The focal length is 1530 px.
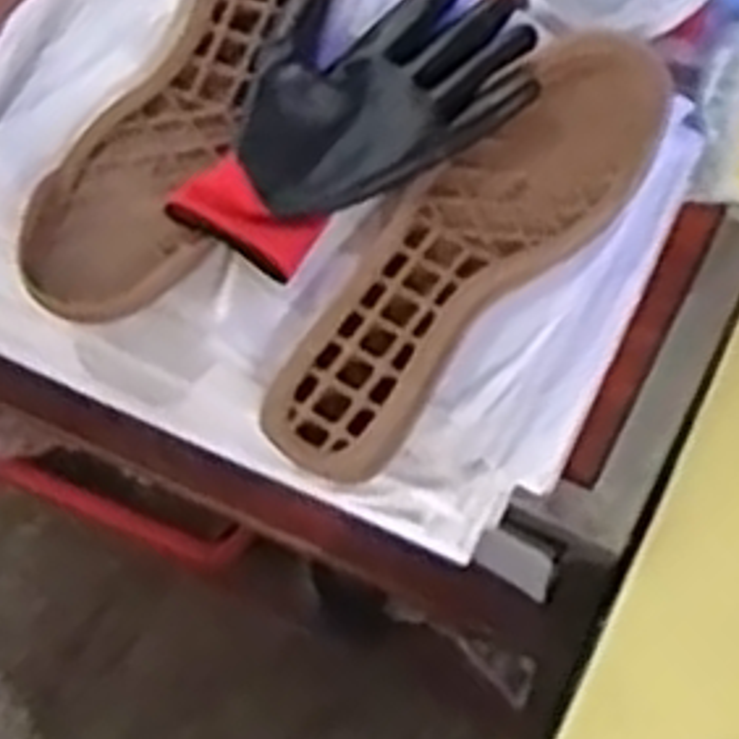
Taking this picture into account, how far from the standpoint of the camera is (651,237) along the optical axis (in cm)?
83.0

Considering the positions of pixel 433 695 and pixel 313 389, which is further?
pixel 433 695

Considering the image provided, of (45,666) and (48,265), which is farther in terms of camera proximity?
(45,666)

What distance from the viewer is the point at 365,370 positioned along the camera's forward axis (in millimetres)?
786

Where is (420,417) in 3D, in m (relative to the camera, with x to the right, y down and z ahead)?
(0.027, 0.025, 0.793)

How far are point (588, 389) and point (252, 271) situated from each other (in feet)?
0.616

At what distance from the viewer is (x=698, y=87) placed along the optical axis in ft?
2.903

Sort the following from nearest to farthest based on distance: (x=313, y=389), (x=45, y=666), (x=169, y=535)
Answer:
1. (x=313, y=389)
2. (x=169, y=535)
3. (x=45, y=666)

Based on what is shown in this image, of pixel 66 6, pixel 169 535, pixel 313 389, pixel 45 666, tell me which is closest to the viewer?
pixel 313 389

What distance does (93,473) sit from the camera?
55.77 inches

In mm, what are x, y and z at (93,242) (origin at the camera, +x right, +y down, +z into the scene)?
(-147, -67, 833)

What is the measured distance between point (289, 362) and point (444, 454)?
93 mm

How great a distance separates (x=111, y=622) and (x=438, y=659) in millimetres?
339

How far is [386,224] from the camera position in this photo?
820 mm

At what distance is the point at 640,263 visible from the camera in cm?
82.7

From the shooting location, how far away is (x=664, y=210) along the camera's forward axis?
833mm

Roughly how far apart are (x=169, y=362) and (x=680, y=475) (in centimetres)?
28.3

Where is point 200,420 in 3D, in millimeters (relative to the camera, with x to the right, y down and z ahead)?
(-91, 28, 830)

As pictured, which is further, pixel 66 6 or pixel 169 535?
pixel 169 535

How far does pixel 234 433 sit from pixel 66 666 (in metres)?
0.827

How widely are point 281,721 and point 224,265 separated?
2.656 ft

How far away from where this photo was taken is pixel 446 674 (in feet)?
4.919

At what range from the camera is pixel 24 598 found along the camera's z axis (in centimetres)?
157.7
